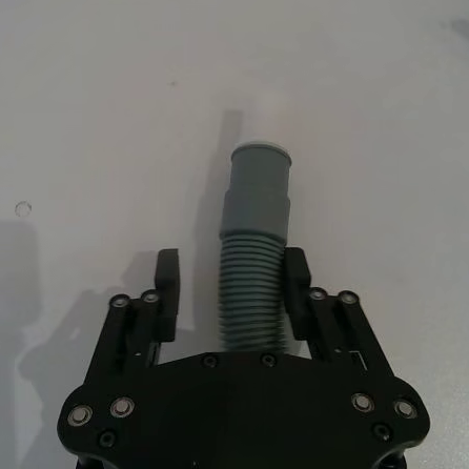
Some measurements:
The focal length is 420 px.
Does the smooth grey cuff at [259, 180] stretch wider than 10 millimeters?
yes
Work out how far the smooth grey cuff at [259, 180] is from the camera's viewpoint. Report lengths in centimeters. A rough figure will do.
17 centimeters or so.
